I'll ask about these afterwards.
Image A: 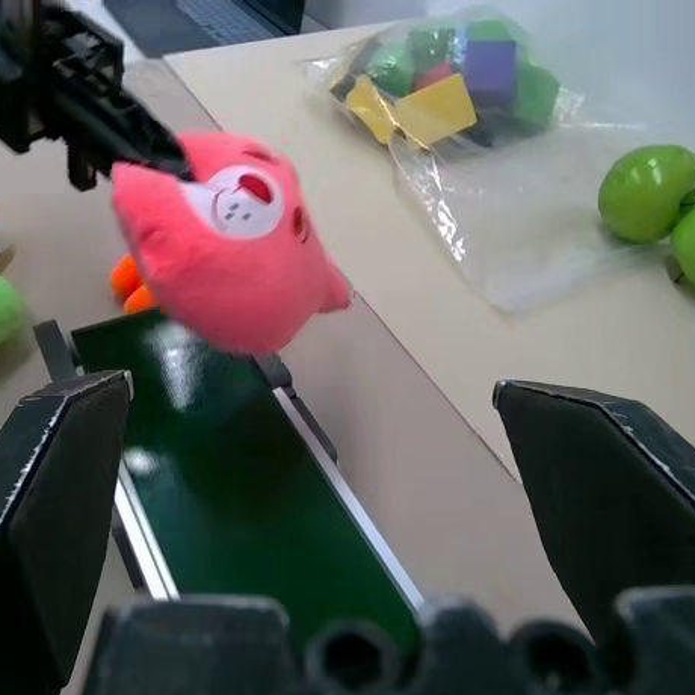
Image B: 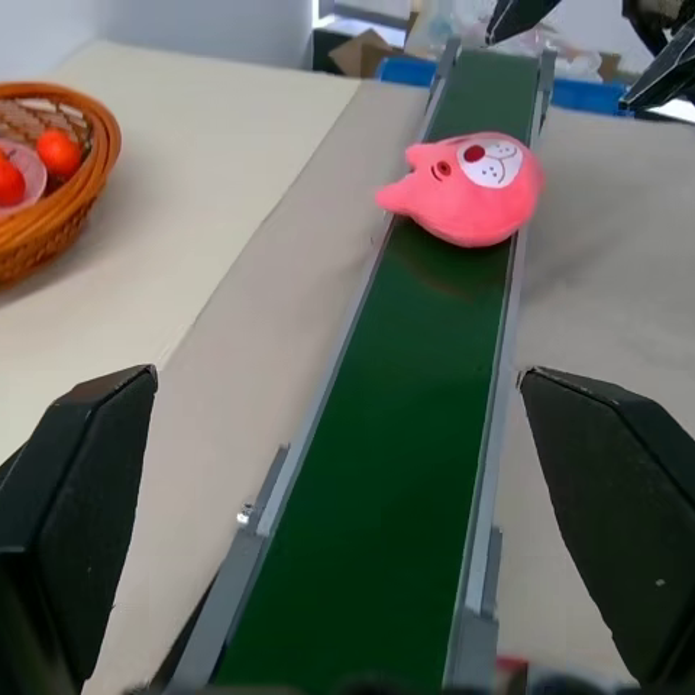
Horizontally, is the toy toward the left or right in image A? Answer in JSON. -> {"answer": "left"}
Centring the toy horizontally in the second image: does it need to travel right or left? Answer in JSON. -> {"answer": "left"}
